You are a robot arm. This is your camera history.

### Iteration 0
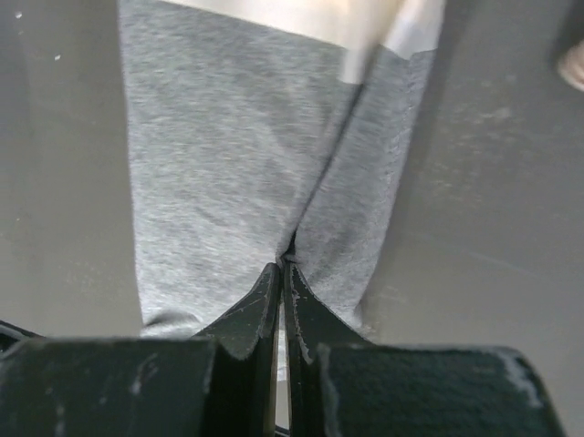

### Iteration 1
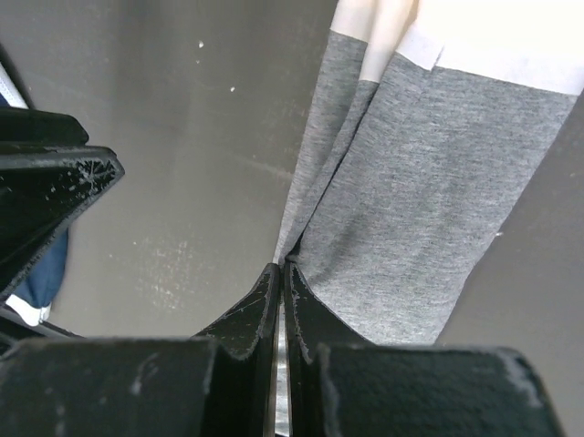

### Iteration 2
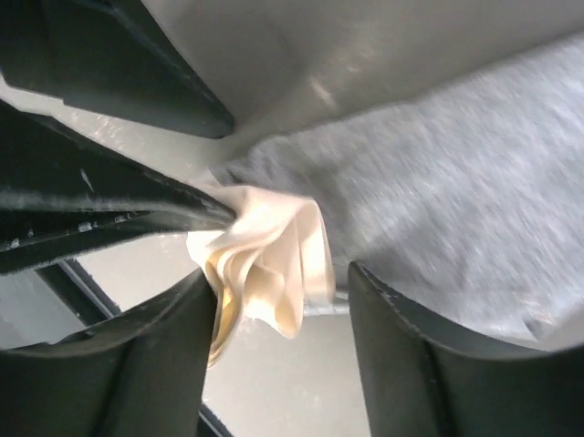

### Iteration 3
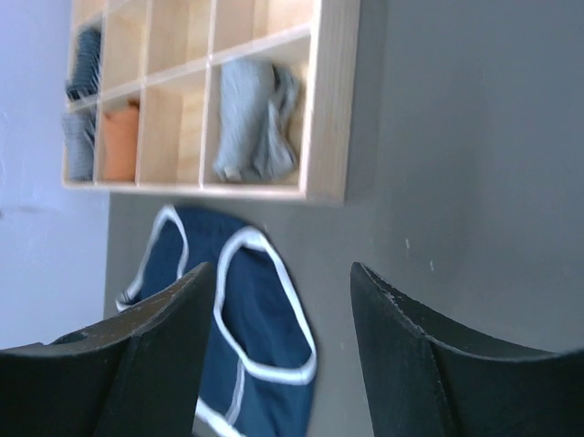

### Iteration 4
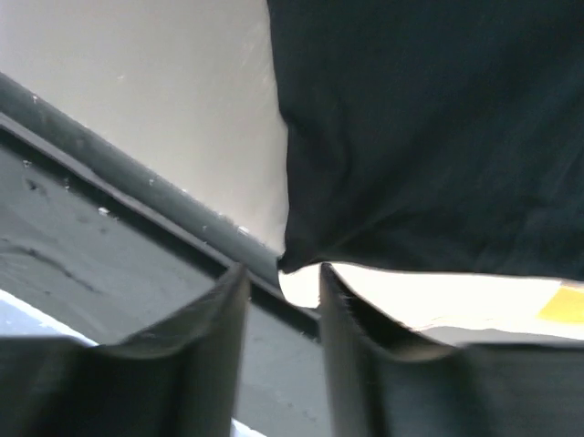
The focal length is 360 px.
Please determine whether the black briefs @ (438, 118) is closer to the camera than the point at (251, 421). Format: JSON {"answer": true}
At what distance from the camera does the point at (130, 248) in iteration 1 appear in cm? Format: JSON {"answer_cm": 20.9}
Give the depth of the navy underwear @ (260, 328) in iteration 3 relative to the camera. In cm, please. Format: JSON {"answer_cm": 31.5}
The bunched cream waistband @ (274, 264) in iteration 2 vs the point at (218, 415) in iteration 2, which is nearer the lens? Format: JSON {"answer": "bunched cream waistband @ (274, 264) in iteration 2"}
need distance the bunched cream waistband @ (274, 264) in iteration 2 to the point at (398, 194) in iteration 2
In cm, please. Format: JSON {"answer_cm": 5.3}
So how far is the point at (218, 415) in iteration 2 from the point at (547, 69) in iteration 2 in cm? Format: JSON {"answer_cm": 25.6}
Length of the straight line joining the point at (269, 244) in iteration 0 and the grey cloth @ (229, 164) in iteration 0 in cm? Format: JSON {"answer_cm": 4.4}
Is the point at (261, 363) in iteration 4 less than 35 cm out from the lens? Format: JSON {"answer": true}
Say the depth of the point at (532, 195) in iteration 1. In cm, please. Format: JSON {"answer_cm": 14.2}
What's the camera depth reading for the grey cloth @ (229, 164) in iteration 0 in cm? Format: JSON {"answer_cm": 16.3}
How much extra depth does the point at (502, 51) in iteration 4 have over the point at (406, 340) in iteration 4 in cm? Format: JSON {"answer_cm": 3.6}
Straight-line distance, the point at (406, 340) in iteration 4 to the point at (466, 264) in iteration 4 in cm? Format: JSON {"answer_cm": 9.2}
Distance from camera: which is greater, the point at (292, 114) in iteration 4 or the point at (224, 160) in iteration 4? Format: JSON {"answer": "point at (224, 160) in iteration 4"}
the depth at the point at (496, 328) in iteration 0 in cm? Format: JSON {"answer_cm": 17.5}
